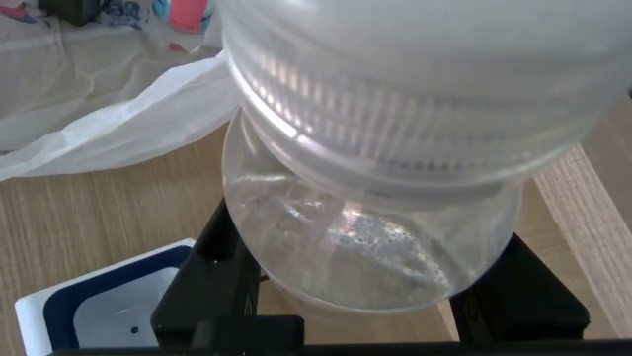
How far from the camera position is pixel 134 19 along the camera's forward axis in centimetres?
32.3

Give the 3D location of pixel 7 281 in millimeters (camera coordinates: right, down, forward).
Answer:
(-219, 75, 224)

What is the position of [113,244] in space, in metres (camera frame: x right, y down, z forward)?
(-0.170, 0.058, 0.267)

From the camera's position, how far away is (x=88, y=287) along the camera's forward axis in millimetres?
207

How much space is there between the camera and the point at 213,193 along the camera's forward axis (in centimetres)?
33.2

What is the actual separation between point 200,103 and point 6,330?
0.711 ft

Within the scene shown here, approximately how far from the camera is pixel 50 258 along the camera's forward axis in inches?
9.50

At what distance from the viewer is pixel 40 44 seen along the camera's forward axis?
277 millimetres

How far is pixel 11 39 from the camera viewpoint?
0.878 ft

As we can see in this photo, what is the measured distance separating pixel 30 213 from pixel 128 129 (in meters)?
0.10

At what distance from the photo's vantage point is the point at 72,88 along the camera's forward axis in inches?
10.72

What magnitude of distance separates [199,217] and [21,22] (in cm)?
22.9

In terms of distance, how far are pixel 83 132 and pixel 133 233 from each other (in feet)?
0.30

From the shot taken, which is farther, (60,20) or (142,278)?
(60,20)

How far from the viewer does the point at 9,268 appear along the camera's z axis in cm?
22.7

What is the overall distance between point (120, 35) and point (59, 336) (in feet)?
0.88

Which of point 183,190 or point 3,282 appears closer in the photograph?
point 3,282

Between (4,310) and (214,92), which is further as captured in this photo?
(214,92)

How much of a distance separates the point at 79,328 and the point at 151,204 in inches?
4.76

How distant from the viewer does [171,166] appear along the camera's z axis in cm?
31.9

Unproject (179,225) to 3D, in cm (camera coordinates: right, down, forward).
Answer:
(-12.9, 4.7, 30.1)
